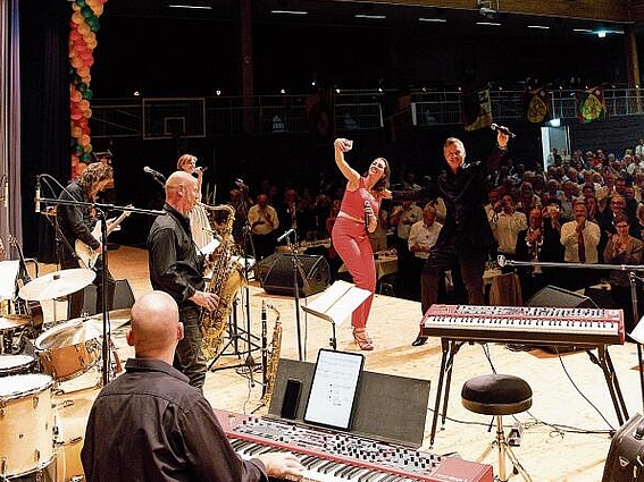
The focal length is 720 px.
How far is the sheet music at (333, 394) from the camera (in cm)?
278.5
